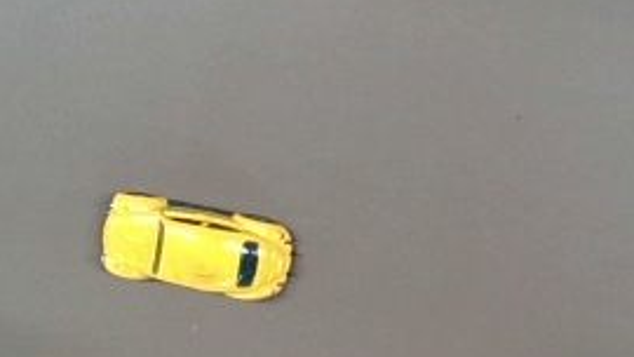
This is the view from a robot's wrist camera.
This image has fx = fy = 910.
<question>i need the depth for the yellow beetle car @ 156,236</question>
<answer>49.4 cm.</answer>
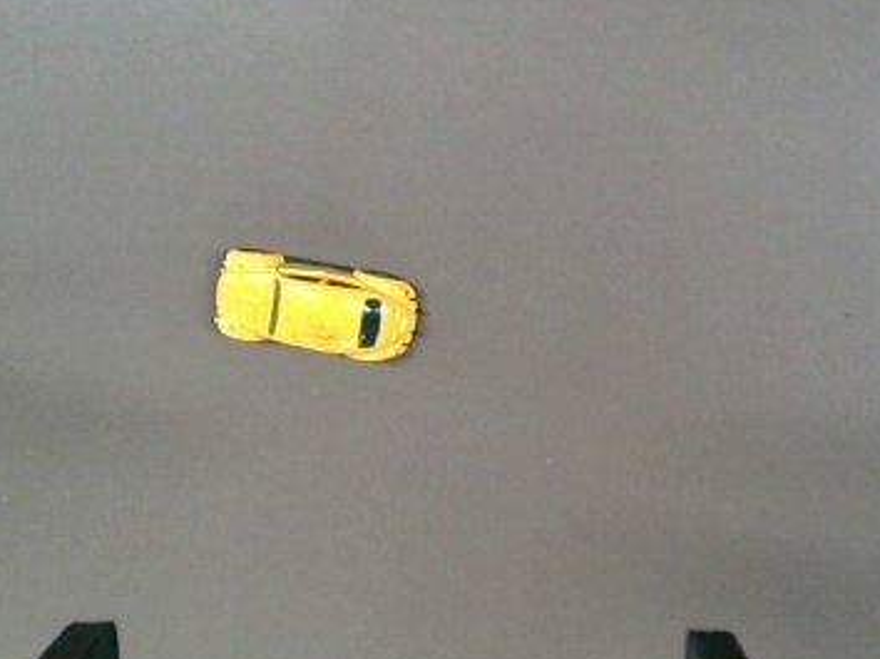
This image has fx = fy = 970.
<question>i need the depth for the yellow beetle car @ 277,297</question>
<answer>49.1 cm.</answer>
